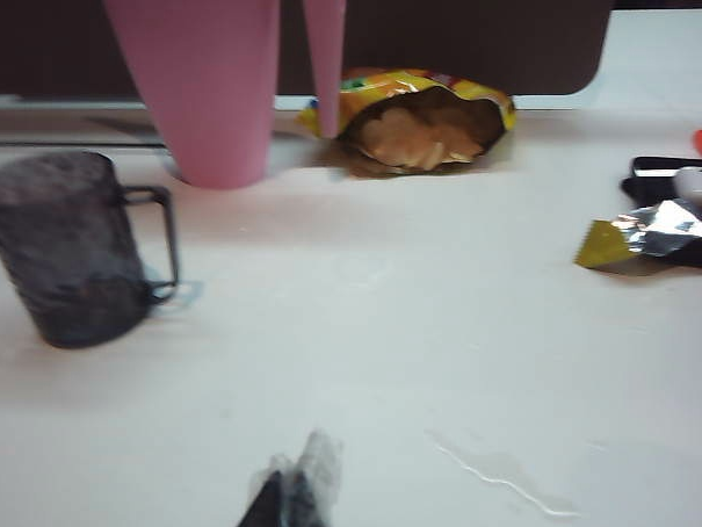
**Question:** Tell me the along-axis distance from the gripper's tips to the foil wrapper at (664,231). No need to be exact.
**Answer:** roughly 27 centimeters

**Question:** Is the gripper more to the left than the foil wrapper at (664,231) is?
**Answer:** yes

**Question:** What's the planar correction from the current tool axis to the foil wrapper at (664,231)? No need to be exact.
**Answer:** 23 centimeters to the right, then 8 centimeters down

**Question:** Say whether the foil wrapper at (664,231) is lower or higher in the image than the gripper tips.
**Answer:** higher

